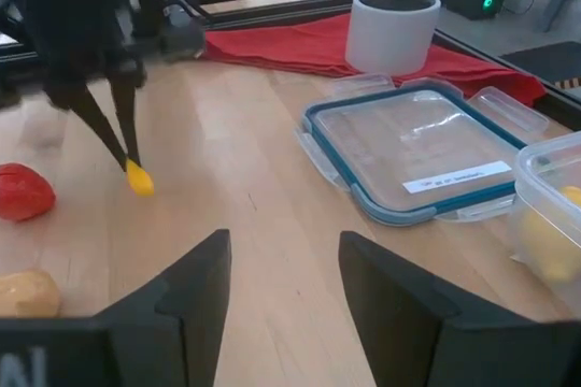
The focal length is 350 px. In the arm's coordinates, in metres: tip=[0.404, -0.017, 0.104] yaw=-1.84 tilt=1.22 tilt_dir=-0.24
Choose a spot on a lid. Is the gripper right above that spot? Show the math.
Lid: at (421, 154)
Spot straight below the gripper: below the picture
Gap right in the picture ≈ 0.129 m
Gap up in the picture ≈ 0.188 m
Picture right, in the arm's axes = (cos(yaw), sin(yaw)) = (cos(-1.84), sin(-1.84)) = (-0.266, -0.964)
Picture up, in the arm's axes = (-sin(yaw), cos(yaw)) = (0.964, -0.266)
Move = gap right × picture right + gap up × picture up = 0.129 × (-0.266, -0.964) + 0.188 × (0.964, -0.266) = (0.147, -0.174) m
Target = tip + move = (0.404, -0.017) + (0.147, -0.174) = (0.551, -0.191) m
Length of the move = √(0.147² + (-0.174)²) = 0.228 m
Lined up (within 0.02 m)? 0.228 ≥ 0.02, so no
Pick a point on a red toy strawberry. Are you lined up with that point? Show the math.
Red toy strawberry: at (16, 191)
Spot straight below the gripper: below the picture
Gap right in the picture ≈ -0.199 m
Gap up in the picture ≈ 0.130 m
Picture right, in the arm's axes = (cos(yaw), sin(yaw)) = (cos(-1.84), sin(-1.84)) = (-0.266, -0.964)
Picture up, in the arm's axes = (-sin(yaw), cos(yaw)) = (0.964, -0.266)
Move = gap right × picture right + gap up × picture up = -0.199 × (-0.266, -0.964) + 0.130 × (0.964, -0.266) = (0.178, 0.157) m
Target = tip + move = (0.404, -0.017) + (0.178, 0.157) = (0.582, 0.140) m
Length of the move = √(0.178² + 0.157²) = 0.237 m
Lined up (within 0.02 m)? 0.237 ≥ 0.02, so no
